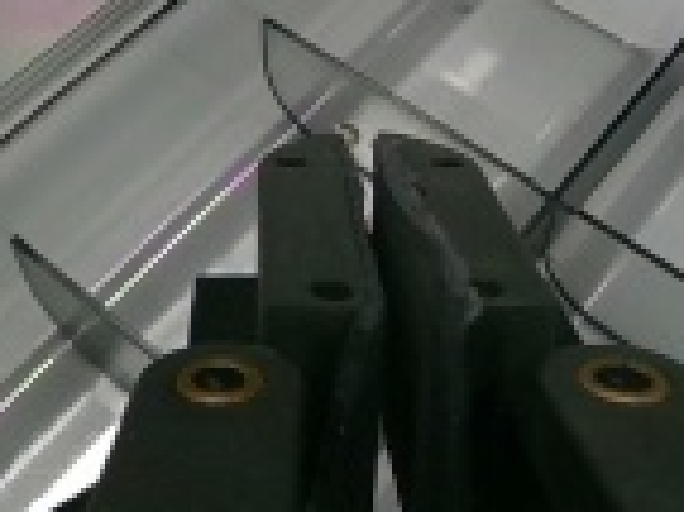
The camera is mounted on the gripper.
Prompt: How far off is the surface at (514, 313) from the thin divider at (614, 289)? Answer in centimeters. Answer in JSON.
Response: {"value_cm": 9.3}

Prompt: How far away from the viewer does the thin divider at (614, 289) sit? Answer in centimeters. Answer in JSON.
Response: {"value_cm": 17.0}

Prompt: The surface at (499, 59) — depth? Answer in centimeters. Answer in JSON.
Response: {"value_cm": 21.0}

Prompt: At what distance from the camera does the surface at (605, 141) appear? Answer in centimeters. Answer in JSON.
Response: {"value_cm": 16.8}

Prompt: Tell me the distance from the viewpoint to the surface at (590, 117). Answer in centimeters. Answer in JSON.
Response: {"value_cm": 20.3}

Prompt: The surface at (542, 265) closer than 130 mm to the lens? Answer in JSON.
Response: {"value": false}

